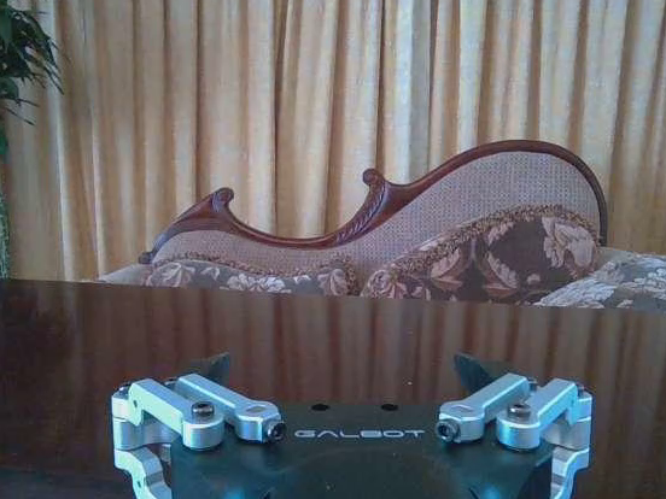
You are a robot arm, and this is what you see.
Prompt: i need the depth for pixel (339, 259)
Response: I'd say 162.6cm.

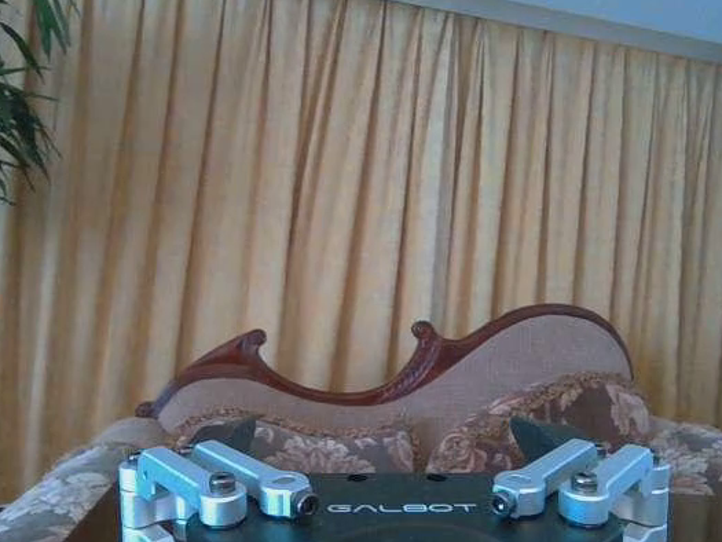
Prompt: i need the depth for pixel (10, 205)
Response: I'd say 211.0cm.

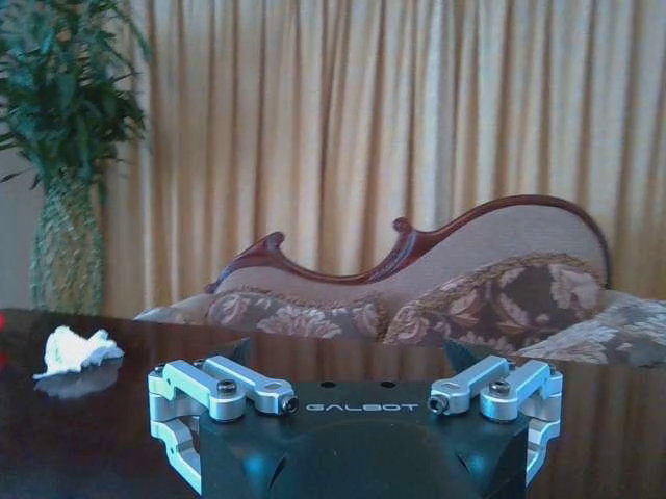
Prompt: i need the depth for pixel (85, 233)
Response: I'd say 194.9cm.

